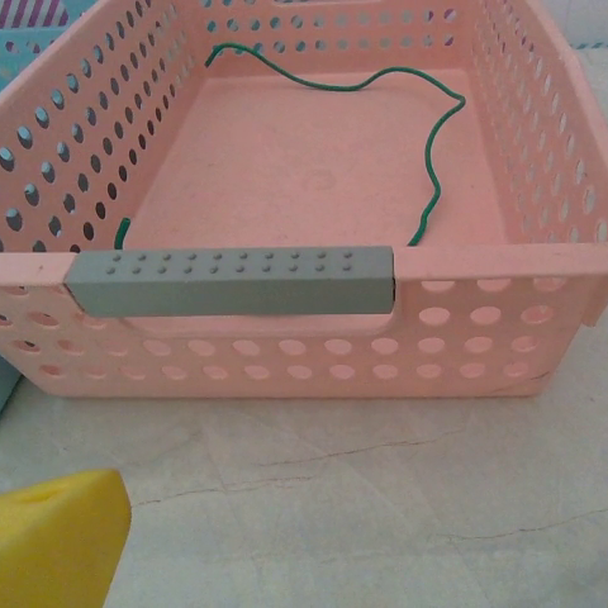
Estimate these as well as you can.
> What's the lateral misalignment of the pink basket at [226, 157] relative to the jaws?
8.7 centimeters left.
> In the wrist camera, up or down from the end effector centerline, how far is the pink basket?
2.1 centimeters up.
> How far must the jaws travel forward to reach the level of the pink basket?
Around 23.6 centimeters.
